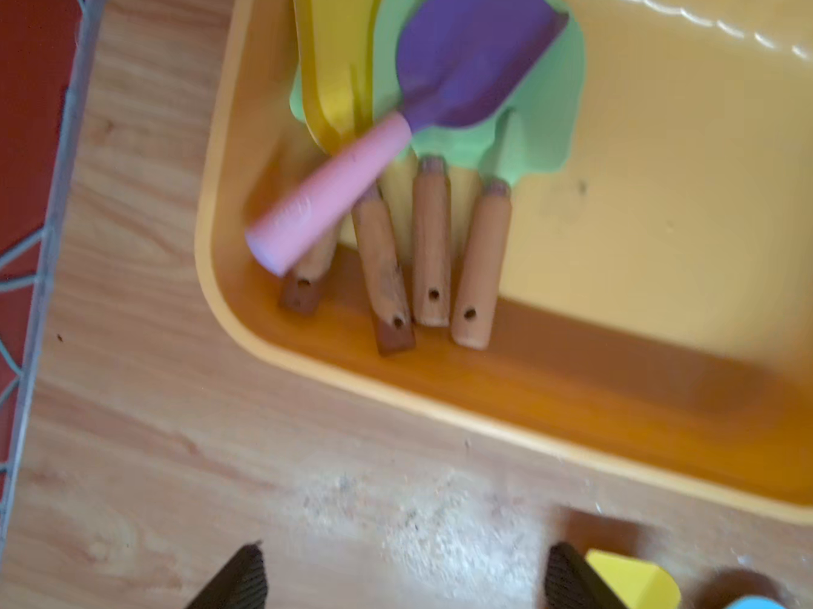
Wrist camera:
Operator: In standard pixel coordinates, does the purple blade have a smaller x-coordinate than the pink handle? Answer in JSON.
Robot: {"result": "no"}
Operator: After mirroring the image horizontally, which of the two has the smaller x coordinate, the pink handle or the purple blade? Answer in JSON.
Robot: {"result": "the purple blade"}
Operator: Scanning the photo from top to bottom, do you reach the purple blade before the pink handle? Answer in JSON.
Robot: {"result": "yes"}
